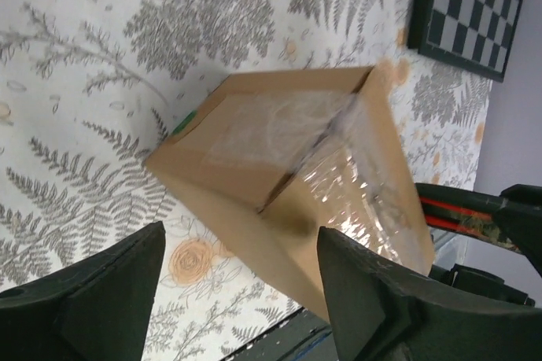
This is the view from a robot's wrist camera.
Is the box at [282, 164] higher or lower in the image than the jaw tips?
higher
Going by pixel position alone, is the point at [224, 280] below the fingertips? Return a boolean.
true
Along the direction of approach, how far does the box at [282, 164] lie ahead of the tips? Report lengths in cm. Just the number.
1.9
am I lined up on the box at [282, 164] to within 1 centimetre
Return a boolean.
false
